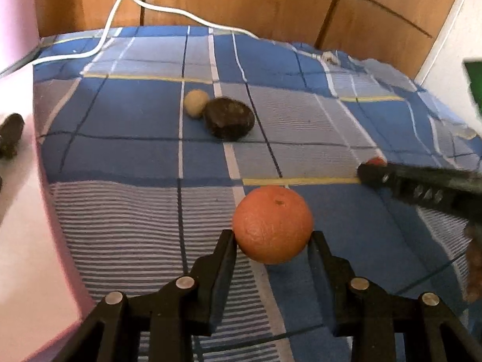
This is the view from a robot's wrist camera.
Q1. So how far away from us is the small round beige fruit at (195, 102) in this picture, in m? Number only.
A1. 0.202

Q2. So how far away from us is the blue checked bedspread at (135, 142) in this picture, in m? Number only.
A2. 0.170

Q3. So how far away from us is the orange at (273, 224) in this picture, in m? Number only.
A3. 0.103

Q4. What's the grasp width for the orange at (273, 224), in m? Number only.
A4. 0.038

